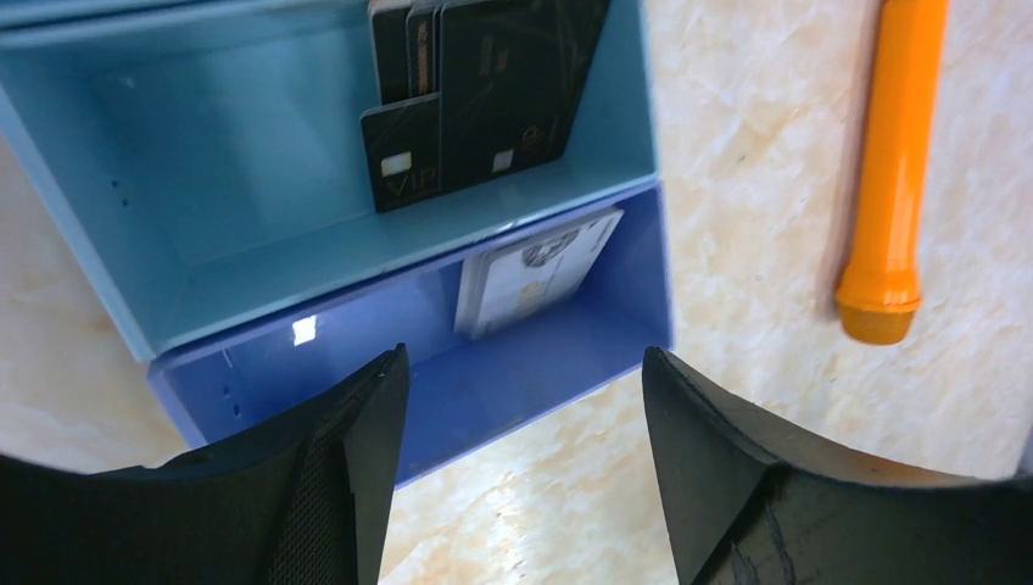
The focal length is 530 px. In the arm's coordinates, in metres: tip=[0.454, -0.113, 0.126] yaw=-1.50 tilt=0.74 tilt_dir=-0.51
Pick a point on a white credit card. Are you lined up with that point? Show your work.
White credit card: pixel (525, 277)
Going straight down, the gripper lands at: (427, 282)
Offset right in the image ≈ 0.026 m
Offset up in the image ≈ 0.010 m
Image right, in the arm's axes = (cos(yaw), sin(yaw)) = (cos(-1.50), sin(-1.50)) = (0.071, -0.997)
Image up, in the arm's axes = (-sin(yaw), cos(yaw)) = (0.997, 0.071)
Move = offset right * image right + offset up * image up = 0.026 * (0.071, -0.997) + 0.010 * (0.997, 0.071) = (0.012, -0.025) m
Goal = tip + move = (0.454, -0.113) + (0.012, -0.025) = (0.466, -0.138) m
Length of the move = sqrt(0.012^2 + (-0.025)^2) = 0.028 m
Lined up (within 0.02 m)? 0.028 >= 0.02, so no
